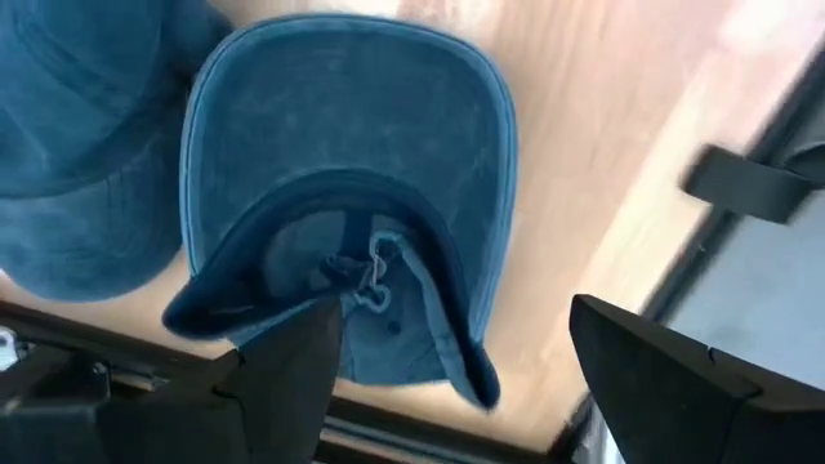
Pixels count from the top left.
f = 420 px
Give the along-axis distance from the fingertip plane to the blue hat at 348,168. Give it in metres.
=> About 0.111 m.
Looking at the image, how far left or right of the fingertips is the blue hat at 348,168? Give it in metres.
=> Approximately 0.044 m to the left.
